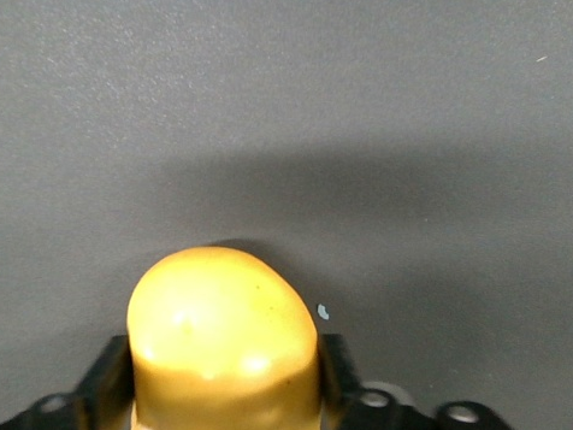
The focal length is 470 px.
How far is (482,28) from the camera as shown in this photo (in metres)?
0.17

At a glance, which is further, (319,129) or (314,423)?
(319,129)

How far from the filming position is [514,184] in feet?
0.59

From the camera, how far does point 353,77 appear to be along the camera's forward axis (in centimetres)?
16.7

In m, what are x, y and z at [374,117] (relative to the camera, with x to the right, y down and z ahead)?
(0.032, -0.035, 0.170)

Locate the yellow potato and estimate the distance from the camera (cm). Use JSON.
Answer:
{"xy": [219, 320], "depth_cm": 13.7}

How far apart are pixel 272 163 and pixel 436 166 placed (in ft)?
0.20

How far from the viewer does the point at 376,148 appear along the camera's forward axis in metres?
0.17

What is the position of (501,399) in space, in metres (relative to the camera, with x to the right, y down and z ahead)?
(0.087, 0.075, 0.197)

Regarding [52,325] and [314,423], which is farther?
[52,325]

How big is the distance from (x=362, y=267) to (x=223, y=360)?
0.07m

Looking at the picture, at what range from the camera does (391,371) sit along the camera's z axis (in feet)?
0.63

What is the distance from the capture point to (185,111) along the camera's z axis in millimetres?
165

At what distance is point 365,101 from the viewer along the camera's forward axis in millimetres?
169

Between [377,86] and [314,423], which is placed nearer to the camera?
[314,423]

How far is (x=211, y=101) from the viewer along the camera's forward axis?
0.17m

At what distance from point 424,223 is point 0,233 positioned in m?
0.16

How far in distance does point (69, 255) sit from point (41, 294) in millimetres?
20
